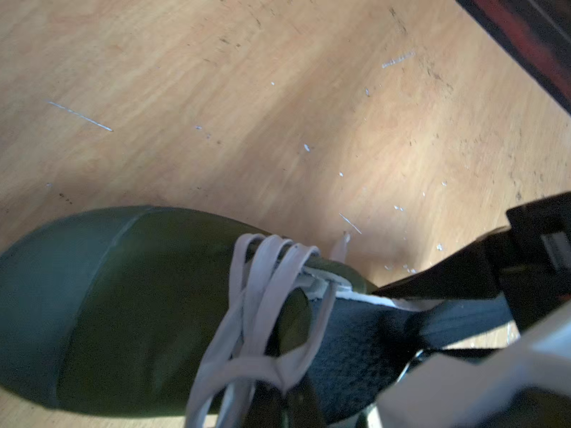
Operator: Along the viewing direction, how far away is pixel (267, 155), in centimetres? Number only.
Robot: 23.5
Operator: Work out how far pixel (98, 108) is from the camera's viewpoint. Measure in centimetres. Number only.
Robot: 19.5
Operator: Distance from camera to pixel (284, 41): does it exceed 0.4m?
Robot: nope
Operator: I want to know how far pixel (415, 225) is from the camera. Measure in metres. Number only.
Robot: 0.277
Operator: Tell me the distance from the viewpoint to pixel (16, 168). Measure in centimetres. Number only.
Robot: 17.0
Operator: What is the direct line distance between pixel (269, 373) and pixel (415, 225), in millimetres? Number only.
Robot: 256
